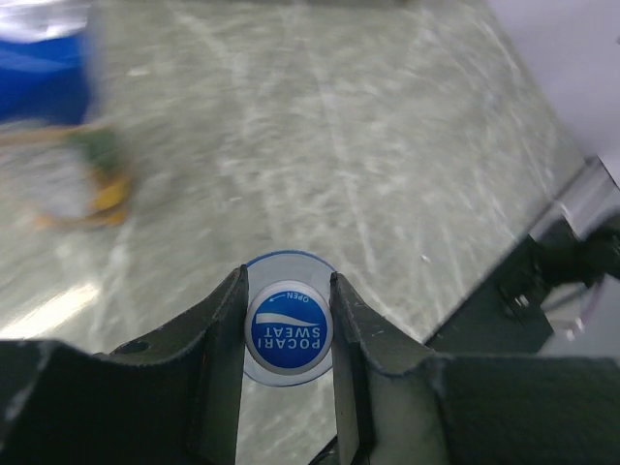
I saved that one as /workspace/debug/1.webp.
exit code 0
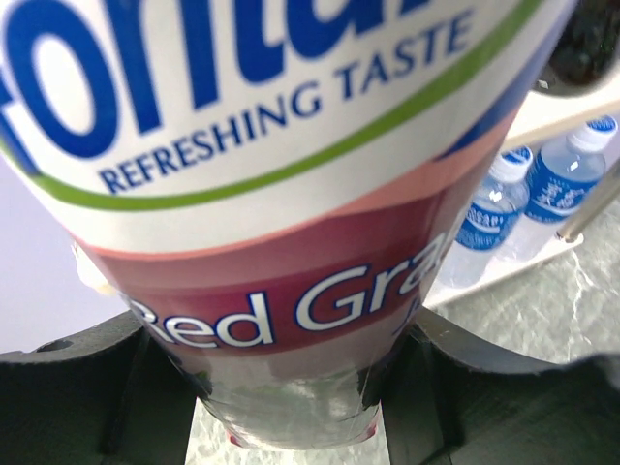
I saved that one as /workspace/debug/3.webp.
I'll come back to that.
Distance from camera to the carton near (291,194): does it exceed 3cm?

yes

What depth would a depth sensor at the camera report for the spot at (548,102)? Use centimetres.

Close to 23.7cm.

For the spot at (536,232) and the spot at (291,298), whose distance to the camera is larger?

The farther one is the spot at (536,232).

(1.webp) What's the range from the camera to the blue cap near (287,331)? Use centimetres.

12.2cm or so.

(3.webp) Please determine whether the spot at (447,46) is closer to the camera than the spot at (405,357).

yes

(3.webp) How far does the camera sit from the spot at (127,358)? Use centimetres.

7.5cm from the camera.

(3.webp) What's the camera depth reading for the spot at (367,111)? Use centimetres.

4.4cm or so.

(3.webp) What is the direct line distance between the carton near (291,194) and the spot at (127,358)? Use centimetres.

5.2cm

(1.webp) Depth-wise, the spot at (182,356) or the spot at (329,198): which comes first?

That's the spot at (182,356).

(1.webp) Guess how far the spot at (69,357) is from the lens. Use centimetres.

Its depth is about 4.0cm.

